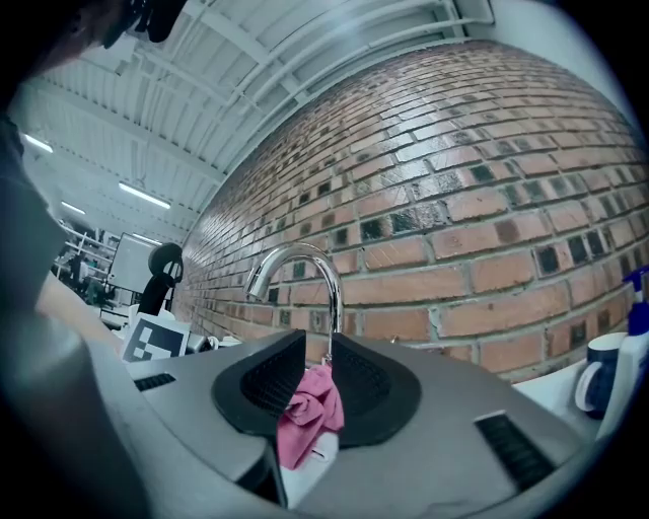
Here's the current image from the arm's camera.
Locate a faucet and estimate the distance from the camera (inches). (x=336, y=300), 8.7 inches
